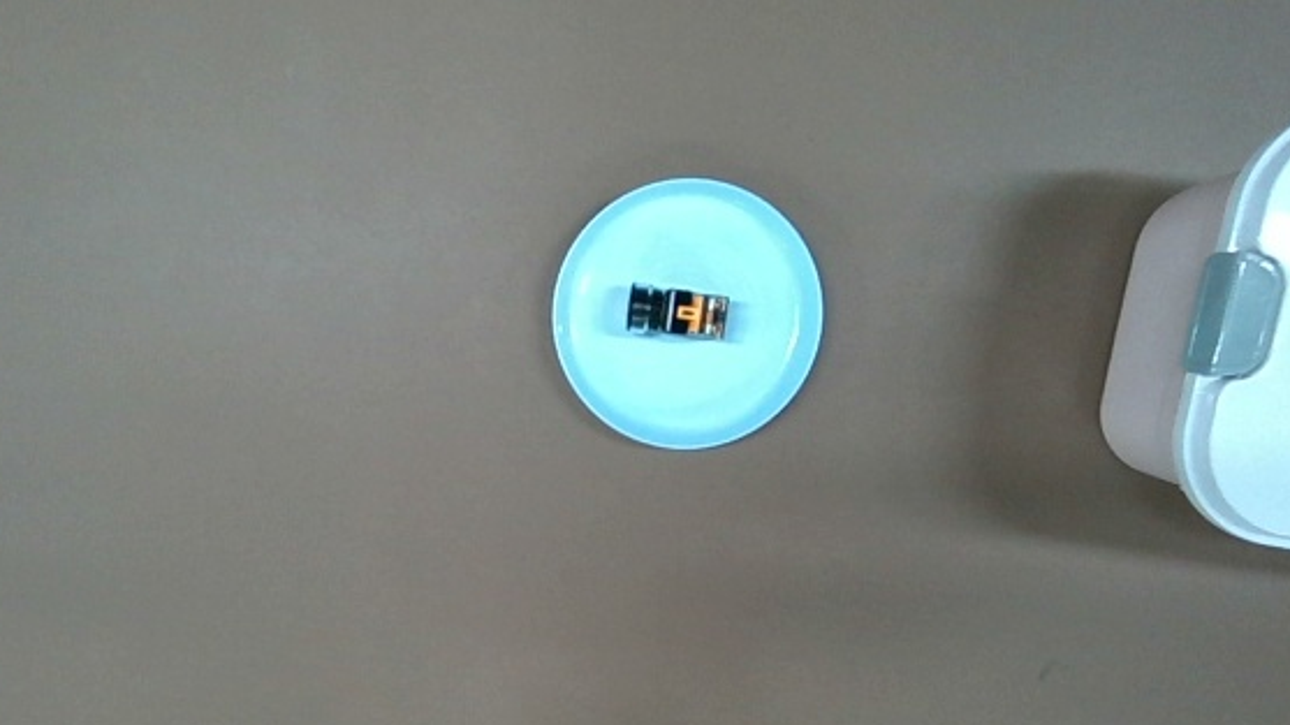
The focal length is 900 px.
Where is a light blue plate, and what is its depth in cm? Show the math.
Location: (705, 235)
Edges: (592, 409), (783, 217)
Size in pixels = √((783 − 592)² + (409 − 217)²) = 271 px
Real size ≈ 18.5 cm
Distance from the camera = focal length × real size ÷ size in pixels = 900 × 18.5 ÷ 271 = 61.4 cm
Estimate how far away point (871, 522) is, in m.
0.65
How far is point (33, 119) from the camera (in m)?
0.64
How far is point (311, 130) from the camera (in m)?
0.63
